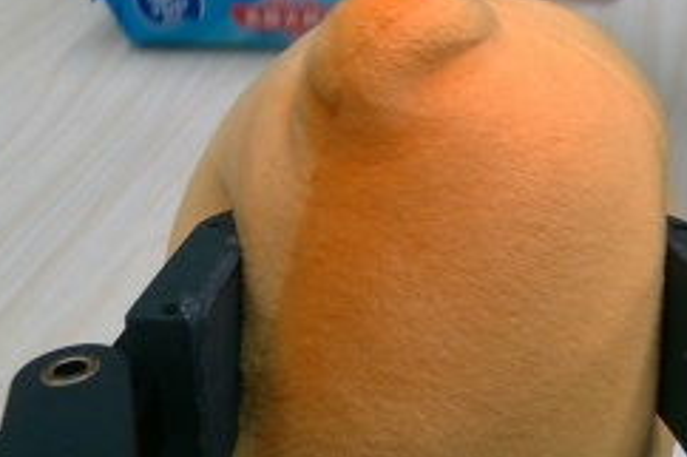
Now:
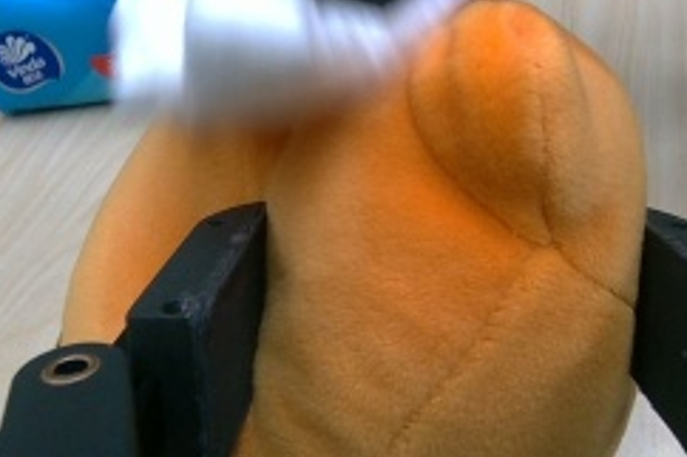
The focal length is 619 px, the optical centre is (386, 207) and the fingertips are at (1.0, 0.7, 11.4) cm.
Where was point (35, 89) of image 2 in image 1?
[173, 27]
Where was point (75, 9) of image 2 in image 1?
out of view
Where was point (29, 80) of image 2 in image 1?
[169, 18]
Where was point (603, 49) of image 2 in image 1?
[676, 64]
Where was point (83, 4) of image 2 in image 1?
out of view
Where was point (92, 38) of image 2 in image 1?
out of view
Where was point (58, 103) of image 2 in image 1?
[189, 41]
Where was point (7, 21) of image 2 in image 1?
out of view
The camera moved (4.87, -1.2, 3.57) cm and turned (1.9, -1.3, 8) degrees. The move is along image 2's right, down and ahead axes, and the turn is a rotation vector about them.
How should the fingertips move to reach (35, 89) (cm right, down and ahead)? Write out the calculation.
Match in image 1: (173, 27)
Lens distortion: small
Without the rotation = (173, 27) rotated by (-1.9, 1.3, -8) degrees = (169, 80)
Parallax in x = 169 − 35 = 134 px
Pixels from centre = 169 − 386 = -217 px
Depth = (focal length × move right − pixels from centre × move ahead) ÷ parallax = (619 × 4.87 − (-217) × 3.57) ÷ 134 = (3014.53 − (-774.69)) ÷ 134 = 3789.22 ÷ 134 = 28.3 cm
Right of the camera = (x − centre x) × depth ÷ focal length = (35 − 386) × 28.3 ÷ 619 = -16.0 cm
Down from the camera = (y − centre y) × depth ÷ focal length = (89 − 207) × 28.3 ÷ 619 = -5.4 cm
From the fingertips = (right, down, depth) − fingertips = (-16.0, -5.4, 28.3) − (1.0, 0.7, 11.4) = (-17.0, -6.1, 16.9) cm
Between the fingers? no
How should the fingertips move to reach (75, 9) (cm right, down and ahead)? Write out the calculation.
Match in image 1: out of view, so can't triangulate
Depth ≈ 25.9 cm
Right of the camera = (x − centre x) × depth ÷ focal length = (75 − 386) × 25.9 ÷ 619 = -13.0 cm
Down from the camera = (y − centre y) × depth ÷ focal length = (9 − 207) × 25.9 ÷ 619 = -8.3 cm
From the fingertips = (right, down, depth) − fingertips = (-13.0, -8.3, 25.9) − (1.0, 0.7, 11.4) = (-14.0, -9.0, 14.5) cm
Between the fingers? no
